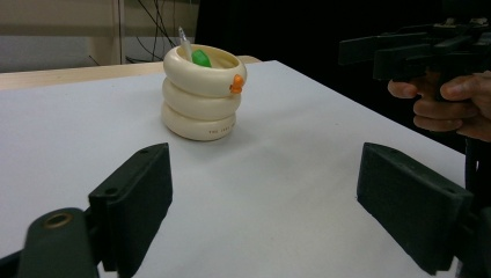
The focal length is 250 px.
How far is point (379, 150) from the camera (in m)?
0.088
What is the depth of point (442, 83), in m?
0.235
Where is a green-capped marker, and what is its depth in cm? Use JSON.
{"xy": [199, 57], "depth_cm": 28.3}
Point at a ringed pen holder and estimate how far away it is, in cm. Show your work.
Location: (202, 89)
Endpoints: (162, 90), (239, 94)
Size in the image = sqrt((239 - 162)^2 + (94 - 90)^2) = 77 px
True size: about 9.4 cm
Depth = focal length * true size / size in the image = 250 * 9.4 / 77 = 30.5 cm
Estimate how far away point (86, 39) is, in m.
1.929
